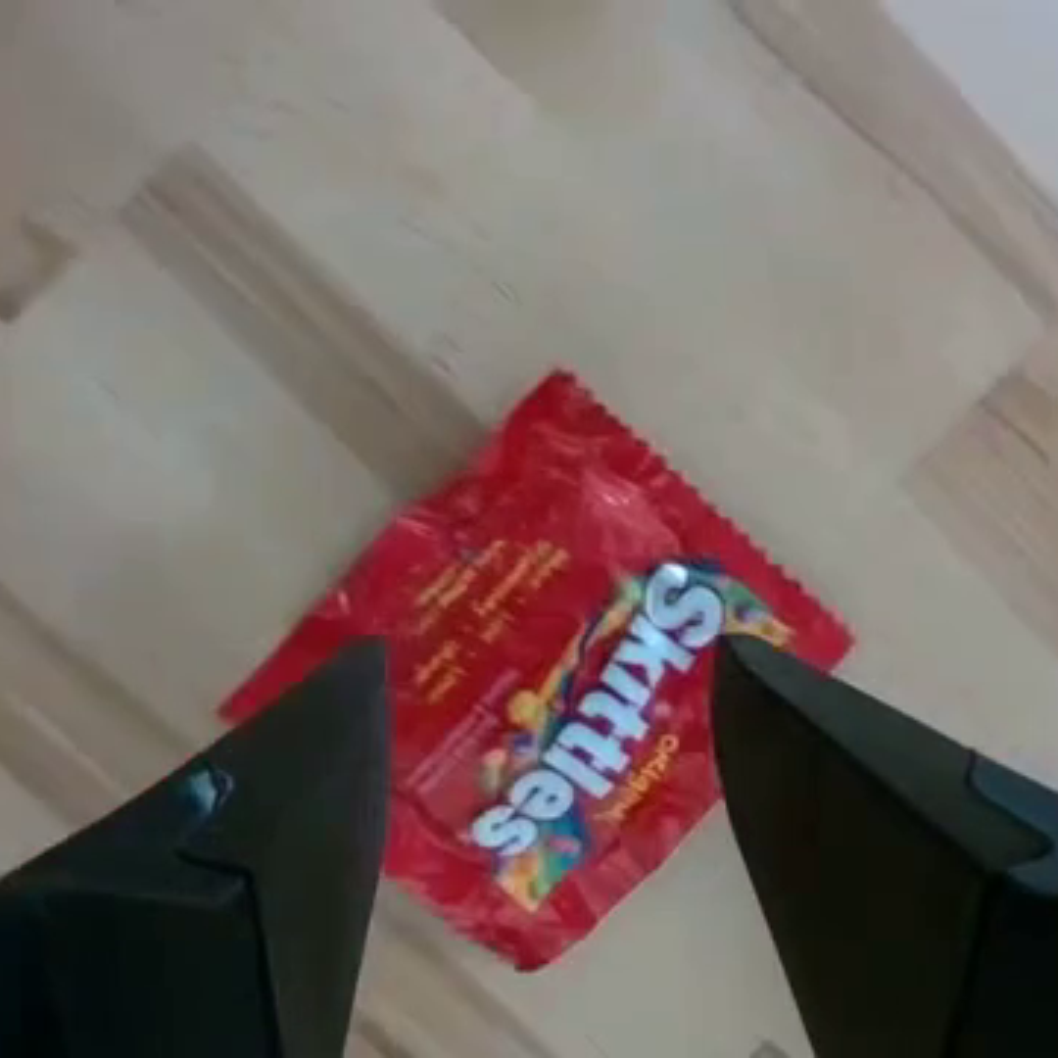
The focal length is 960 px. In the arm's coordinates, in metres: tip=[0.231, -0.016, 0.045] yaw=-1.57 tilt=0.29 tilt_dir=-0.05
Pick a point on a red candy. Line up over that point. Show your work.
Red candy: at (553, 586)
Where the gripper would land: (547, 615)
Offset right in the image: about 0.001 m
Offset up in the image: about 0.005 m
Image right, in the arm's axes = (cos(yaw), sin(yaw)) = (cos(-1.57), sin(-1.57)) = (0.001, -1.000)
Image up, in the arm's axes = (-sin(yaw), cos(yaw)) = (1.000, 0.001)
Move = offset right * image right + offset up * image up = 0.001 * (0.001, -1.000) + 0.005 * (1.000, 0.001) = (0.005, -0.001) m
New position = tip + move = (0.231, -0.016) + (0.005, -0.001) = (0.236, -0.017) m
Length of the move = sqrt(0.005^2 + (-0.001)^2) = 0.005 m
Lined up before moving (within 0.02 m)? 0.005 < 0.02, so yes
